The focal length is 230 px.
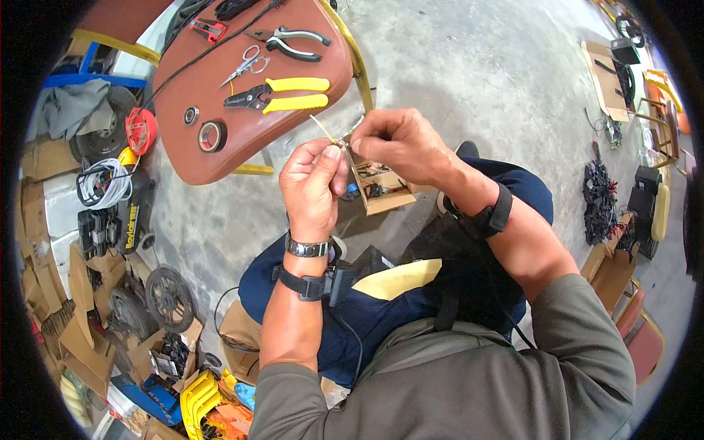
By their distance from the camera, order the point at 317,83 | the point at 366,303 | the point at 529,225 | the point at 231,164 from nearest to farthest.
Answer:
1. the point at 529,225
2. the point at 317,83
3. the point at 231,164
4. the point at 366,303

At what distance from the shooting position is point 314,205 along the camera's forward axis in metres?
0.248

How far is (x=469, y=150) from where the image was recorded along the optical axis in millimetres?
647

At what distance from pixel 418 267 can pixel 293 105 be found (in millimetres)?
455

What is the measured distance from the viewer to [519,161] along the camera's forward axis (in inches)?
26.61

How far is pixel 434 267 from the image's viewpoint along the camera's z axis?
53.0 cm

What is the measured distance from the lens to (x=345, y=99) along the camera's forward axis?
2.238ft

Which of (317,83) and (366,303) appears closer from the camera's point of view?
(317,83)

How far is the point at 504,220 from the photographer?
0.225m

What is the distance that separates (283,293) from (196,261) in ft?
3.108

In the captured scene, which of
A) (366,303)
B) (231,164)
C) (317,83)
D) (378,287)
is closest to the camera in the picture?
(317,83)

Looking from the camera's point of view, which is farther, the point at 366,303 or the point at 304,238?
the point at 366,303

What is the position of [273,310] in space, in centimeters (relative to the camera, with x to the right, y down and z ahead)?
(-11.8, 12.2, 28.4)

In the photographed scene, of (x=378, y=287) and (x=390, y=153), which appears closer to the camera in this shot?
(x=390, y=153)

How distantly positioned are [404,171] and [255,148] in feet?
0.815

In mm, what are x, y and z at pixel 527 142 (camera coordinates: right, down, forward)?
(662, -316, 652)

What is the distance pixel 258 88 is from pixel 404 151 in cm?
23.1

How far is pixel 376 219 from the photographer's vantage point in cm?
78.3

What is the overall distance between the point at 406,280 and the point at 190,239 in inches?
39.55

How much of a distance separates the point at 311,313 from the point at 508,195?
0.991ft

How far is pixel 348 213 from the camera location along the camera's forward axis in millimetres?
776

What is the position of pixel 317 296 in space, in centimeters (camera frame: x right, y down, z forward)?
(-5.4, 9.7, 28.9)

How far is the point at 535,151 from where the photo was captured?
2.146 ft
